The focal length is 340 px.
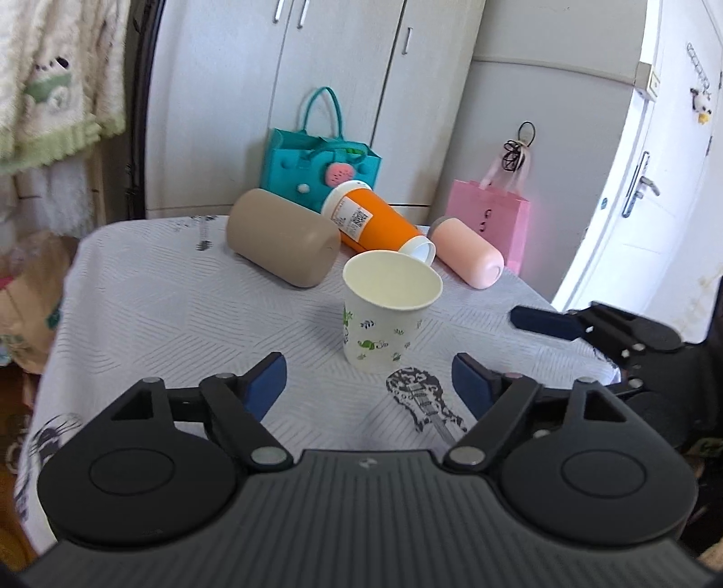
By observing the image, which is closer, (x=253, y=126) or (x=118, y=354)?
(x=118, y=354)

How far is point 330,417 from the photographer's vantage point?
217mm

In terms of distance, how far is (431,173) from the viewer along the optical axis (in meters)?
1.249

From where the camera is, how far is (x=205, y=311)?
10.77 inches

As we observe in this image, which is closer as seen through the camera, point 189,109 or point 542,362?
point 542,362

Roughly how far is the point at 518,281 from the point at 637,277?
3.451 ft

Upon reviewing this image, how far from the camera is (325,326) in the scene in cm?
30.0

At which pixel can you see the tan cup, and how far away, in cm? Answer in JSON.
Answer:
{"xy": [282, 237], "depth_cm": 30.8}

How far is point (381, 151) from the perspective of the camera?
1.085 metres

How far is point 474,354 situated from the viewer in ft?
1.017

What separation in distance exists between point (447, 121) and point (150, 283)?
1.170 meters

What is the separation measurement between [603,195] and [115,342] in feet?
3.289

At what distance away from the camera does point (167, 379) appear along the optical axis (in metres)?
0.202

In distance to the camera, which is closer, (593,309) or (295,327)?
(593,309)

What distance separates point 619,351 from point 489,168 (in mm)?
1037

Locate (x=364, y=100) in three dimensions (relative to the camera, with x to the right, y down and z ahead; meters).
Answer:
(0.001, -0.553, 0.948)

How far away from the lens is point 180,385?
7.95 inches

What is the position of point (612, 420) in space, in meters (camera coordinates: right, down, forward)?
(0.067, 0.038, 0.066)
